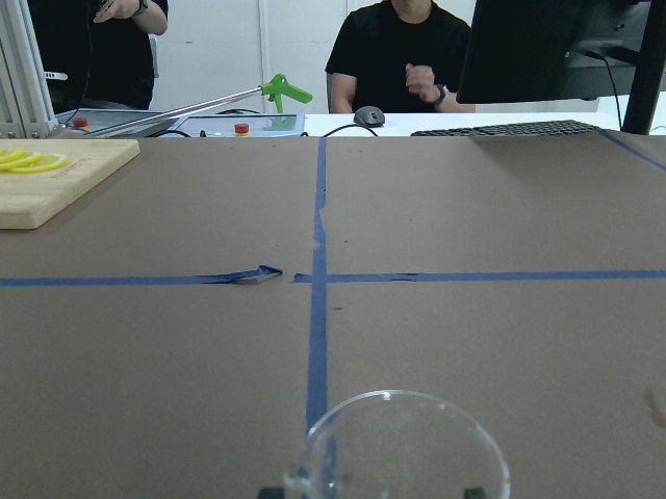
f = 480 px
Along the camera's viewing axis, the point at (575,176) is 538 mm out.
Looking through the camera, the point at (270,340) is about 271 mm away.
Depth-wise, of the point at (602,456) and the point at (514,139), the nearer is the point at (602,456).
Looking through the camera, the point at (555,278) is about 334 mm away.
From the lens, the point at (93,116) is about 1140 mm away.
